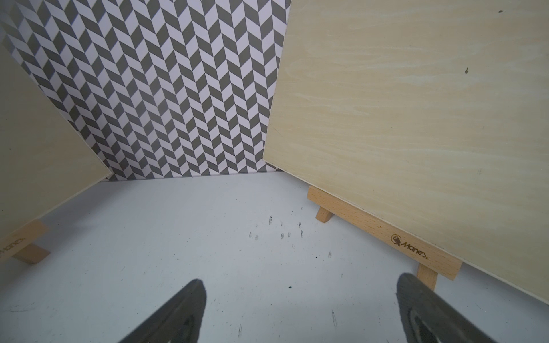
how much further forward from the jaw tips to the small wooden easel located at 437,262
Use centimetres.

8.2 centimetres.

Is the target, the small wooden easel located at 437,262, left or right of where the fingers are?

Right.

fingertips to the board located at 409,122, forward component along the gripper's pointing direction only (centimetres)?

15.4 centimetres.

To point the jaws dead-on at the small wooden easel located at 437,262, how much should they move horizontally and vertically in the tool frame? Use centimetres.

Right 15.7 centimetres, then down 7.7 centimetres.

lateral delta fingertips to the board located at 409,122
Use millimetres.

Right 133 millimetres.

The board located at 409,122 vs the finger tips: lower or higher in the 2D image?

Higher.

